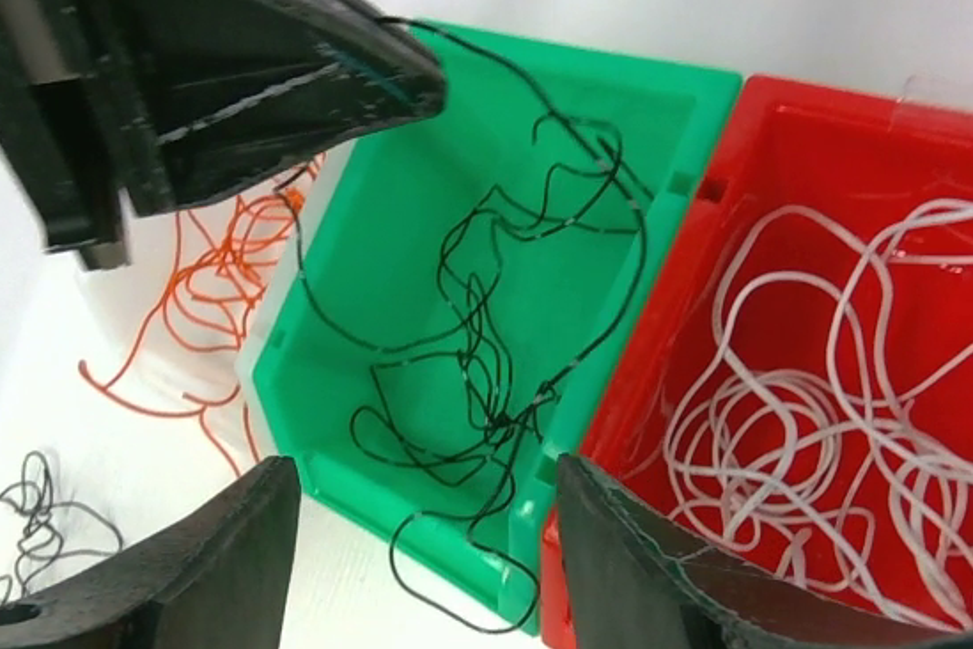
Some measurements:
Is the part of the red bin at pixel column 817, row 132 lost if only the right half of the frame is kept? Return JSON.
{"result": "no"}
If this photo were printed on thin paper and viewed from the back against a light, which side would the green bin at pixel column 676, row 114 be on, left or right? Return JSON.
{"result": "left"}
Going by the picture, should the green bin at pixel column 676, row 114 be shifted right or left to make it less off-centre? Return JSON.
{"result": "left"}
